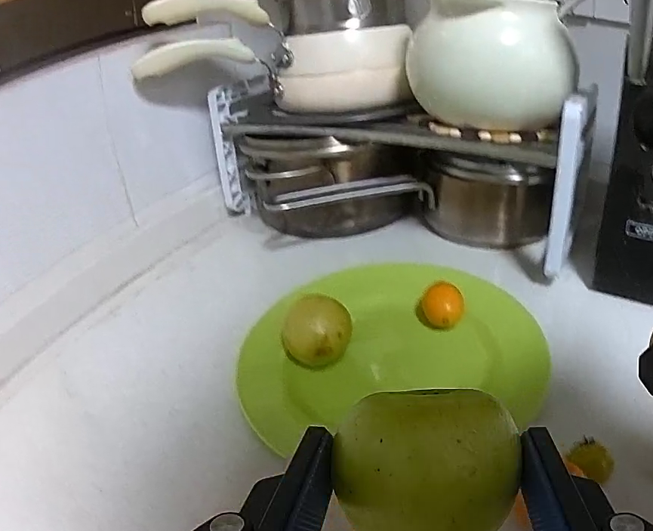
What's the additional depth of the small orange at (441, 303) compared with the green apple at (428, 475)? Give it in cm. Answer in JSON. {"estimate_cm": 24.7}
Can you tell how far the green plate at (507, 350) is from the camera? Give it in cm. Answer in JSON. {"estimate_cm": 30.7}
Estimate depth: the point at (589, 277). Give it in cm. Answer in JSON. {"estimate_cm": 39.0}
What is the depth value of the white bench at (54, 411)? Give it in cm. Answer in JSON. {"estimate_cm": 33.3}
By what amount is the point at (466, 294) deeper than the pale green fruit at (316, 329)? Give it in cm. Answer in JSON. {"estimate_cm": 5.4}
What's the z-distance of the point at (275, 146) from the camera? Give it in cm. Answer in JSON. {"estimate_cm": 45.7}
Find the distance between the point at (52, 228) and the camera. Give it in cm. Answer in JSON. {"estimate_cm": 41.6}
